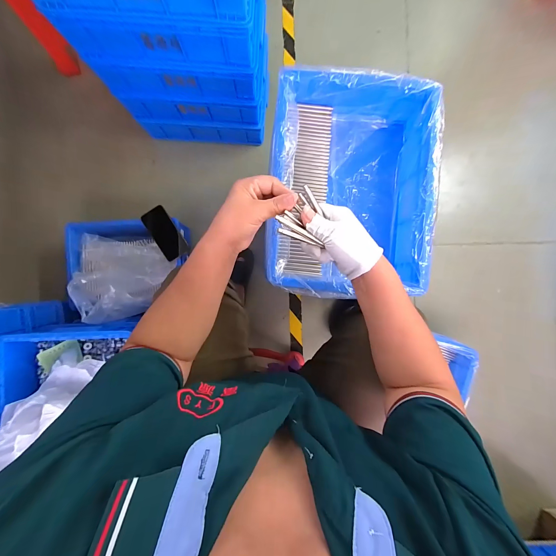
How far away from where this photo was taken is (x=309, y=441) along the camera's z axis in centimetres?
21.5

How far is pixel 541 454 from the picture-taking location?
934 millimetres

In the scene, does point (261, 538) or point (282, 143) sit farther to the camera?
point (282, 143)

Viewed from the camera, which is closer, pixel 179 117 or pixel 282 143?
pixel 282 143

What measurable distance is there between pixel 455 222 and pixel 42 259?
1.432m

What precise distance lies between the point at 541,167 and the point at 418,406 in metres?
1.075

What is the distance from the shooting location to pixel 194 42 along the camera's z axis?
20.49 inches

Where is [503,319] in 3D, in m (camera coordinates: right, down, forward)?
(0.890, 0.162, 0.981)

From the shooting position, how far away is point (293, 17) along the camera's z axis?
87.4 cm

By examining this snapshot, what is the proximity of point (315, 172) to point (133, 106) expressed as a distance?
1.931ft

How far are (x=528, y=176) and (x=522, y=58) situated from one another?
492 mm

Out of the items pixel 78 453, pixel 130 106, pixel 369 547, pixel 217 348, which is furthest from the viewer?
pixel 130 106

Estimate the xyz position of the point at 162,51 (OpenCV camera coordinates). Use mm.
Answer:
(-254, -498, 545)

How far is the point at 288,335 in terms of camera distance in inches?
34.24

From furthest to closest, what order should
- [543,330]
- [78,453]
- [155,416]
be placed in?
1. [543,330]
2. [155,416]
3. [78,453]

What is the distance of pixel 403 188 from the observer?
54.5 cm

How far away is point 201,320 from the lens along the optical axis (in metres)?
0.359

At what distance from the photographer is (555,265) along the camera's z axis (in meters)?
0.890

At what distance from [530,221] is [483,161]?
0.276 metres

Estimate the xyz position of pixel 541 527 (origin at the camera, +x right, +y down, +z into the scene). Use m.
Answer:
(0.909, 0.861, 0.856)

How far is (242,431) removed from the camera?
0.199 meters

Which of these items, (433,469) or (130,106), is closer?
(433,469)

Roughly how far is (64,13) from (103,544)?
0.793 metres
